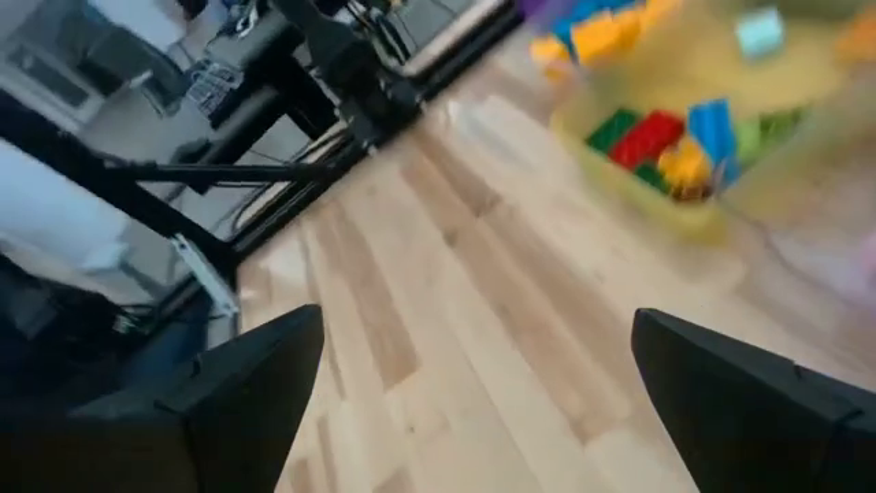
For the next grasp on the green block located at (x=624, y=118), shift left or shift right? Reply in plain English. Horizontally, the green block located at (x=624, y=118) is offset from the gripper to the right.
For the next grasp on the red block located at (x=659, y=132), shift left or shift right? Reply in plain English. Horizontally, the red block located at (x=659, y=132) is offset from the gripper to the right.
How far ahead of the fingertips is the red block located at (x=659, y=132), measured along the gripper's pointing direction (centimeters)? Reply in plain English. The fingertips would come level with the red block located at (x=659, y=132) after a forward move of 32.9 cm.
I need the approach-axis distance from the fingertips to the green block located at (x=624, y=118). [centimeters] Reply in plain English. Looking down the gripper's axis, the fingertips are behind the green block located at (x=624, y=118) by 36.7 cm.
